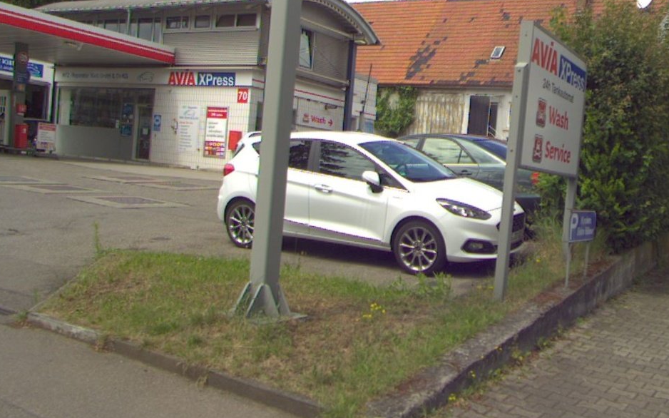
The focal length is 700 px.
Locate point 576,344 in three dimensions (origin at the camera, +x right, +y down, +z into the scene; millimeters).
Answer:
(2097, 1140, 5860)

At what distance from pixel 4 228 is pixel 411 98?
105 feet

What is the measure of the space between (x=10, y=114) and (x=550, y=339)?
26.4 metres

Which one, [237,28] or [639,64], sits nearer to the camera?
[639,64]

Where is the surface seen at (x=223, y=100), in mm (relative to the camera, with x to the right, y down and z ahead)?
(-3926, -3800, 26749)

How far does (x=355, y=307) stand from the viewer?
5.89 metres

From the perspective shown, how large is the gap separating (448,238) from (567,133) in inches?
64.9

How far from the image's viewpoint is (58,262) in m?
8.35

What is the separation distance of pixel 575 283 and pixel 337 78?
76.6 feet

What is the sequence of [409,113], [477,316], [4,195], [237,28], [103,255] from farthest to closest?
[409,113], [237,28], [4,195], [103,255], [477,316]

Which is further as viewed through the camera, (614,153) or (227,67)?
(227,67)

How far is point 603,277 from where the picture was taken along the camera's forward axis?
712cm

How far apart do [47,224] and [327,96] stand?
19231mm

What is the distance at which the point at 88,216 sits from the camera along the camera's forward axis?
11488mm

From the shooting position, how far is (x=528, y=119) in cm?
604

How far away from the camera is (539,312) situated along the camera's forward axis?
230 inches

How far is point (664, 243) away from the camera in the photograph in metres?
10.0

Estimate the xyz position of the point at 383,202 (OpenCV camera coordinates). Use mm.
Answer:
(562, -63, 7927)

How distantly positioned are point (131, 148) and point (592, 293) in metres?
25.6

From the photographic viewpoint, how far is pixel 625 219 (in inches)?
311

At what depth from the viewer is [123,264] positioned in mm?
7583

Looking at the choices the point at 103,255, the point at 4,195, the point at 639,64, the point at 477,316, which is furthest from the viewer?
the point at 4,195

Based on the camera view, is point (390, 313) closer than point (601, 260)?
Yes
